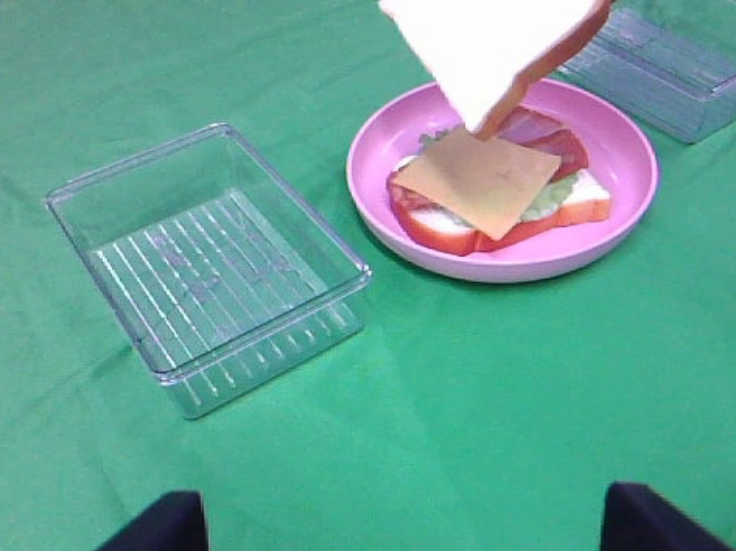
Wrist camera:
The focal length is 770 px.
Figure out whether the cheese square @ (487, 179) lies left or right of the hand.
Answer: Right for the cheese square @ (487, 179).
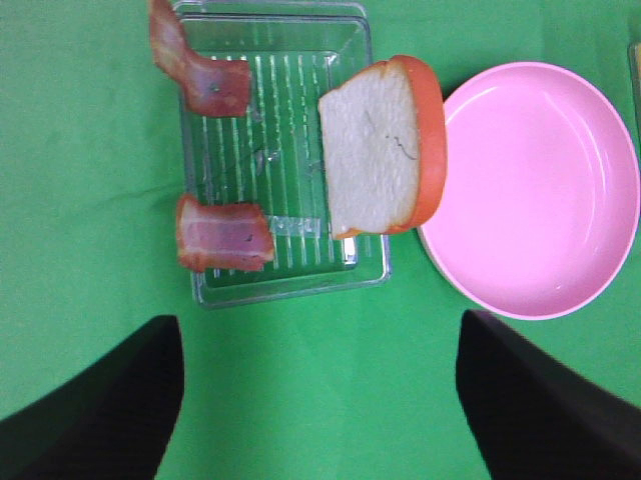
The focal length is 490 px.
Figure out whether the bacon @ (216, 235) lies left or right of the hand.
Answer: Left for the bacon @ (216, 235).
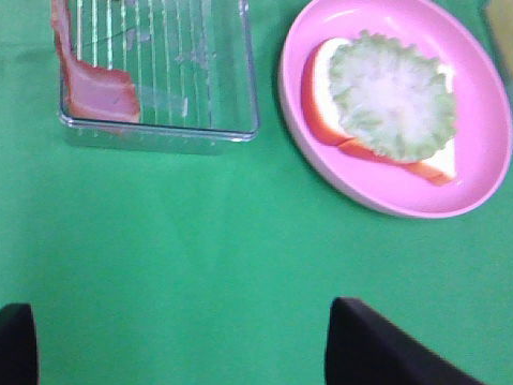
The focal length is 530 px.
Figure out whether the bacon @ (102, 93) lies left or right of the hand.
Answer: Left for the bacon @ (102, 93).
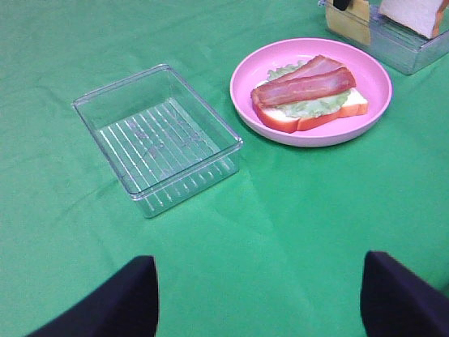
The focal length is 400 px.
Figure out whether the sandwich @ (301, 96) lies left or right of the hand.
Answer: Right for the sandwich @ (301, 96).
